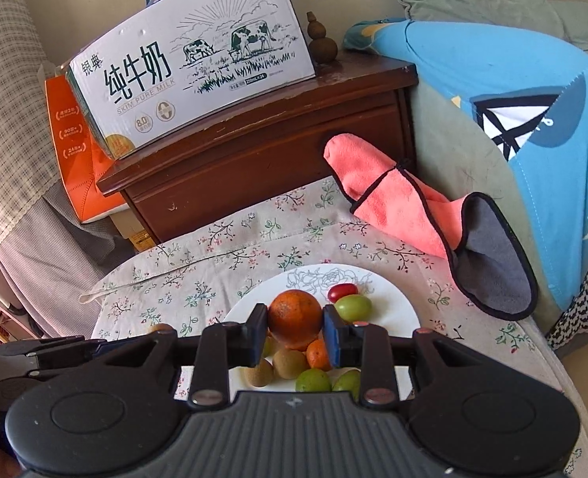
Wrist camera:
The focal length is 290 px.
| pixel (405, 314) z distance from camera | 26 cm |
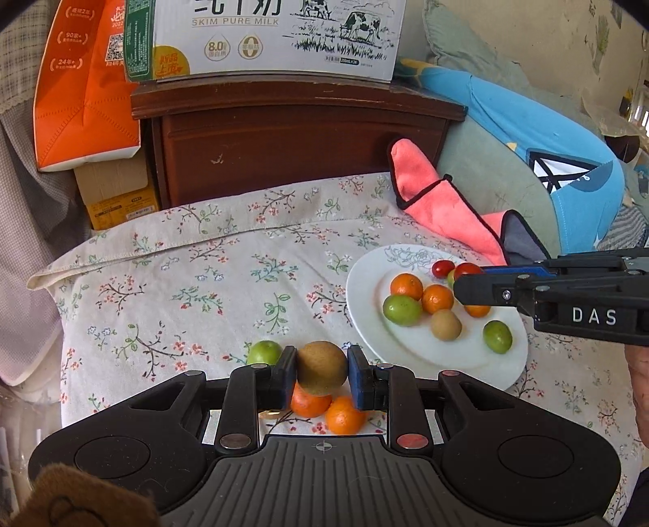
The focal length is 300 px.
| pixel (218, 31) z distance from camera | 26 cm |
